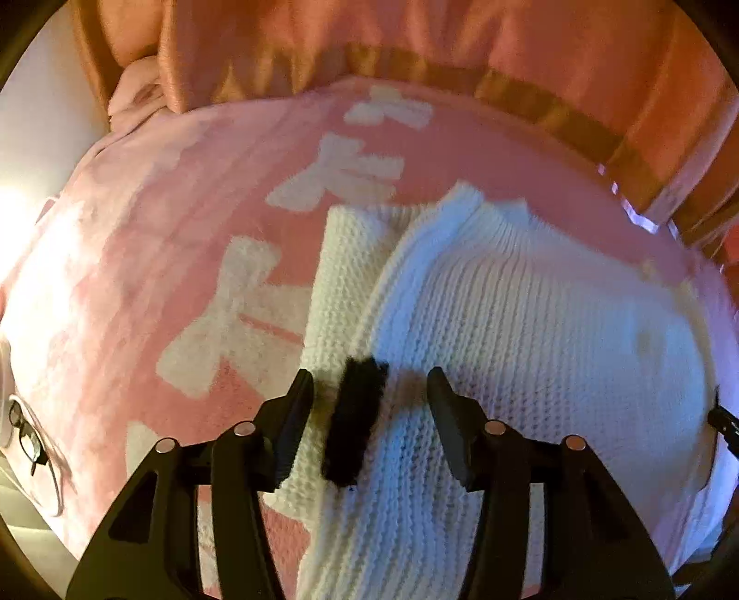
A grasp on the black cuff requires a jaw opening of about 1.7 cm.
The distance separating the pink blanket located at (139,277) and the small white knit sweater located at (508,323) is roughly 25.5 cm.
